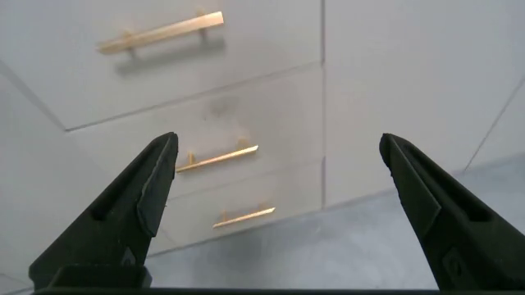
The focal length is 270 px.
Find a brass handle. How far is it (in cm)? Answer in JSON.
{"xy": [134, 40], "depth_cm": 30.5}
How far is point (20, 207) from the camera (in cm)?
46.5
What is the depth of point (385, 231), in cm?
76.8
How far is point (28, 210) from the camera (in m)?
0.47
